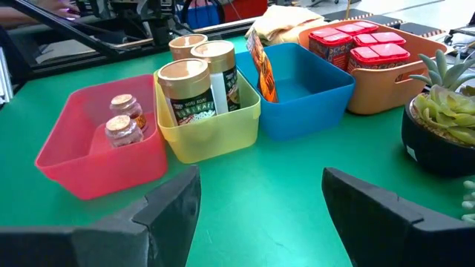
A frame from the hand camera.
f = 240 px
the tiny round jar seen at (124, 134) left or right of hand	Left.
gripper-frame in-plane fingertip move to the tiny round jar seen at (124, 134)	Left by 15.1cm, then down by 4.7cm.
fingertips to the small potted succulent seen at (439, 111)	22.3cm.
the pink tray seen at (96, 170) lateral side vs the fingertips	Left.
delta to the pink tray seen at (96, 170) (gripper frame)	Left by 16.1cm, then down by 6.8cm, then forward by 12.9cm.
